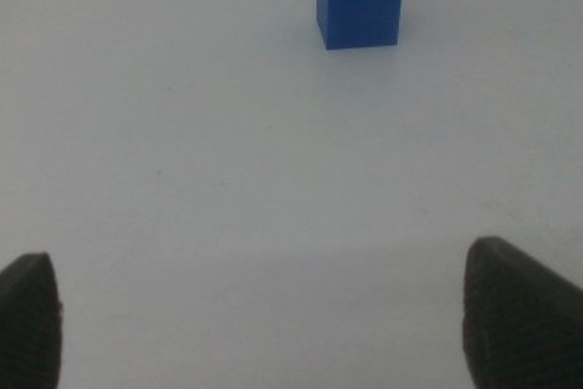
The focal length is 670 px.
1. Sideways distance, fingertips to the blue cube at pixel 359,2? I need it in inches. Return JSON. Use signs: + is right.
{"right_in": 2.9}
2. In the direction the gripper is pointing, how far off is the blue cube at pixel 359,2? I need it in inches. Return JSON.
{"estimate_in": 13.5}
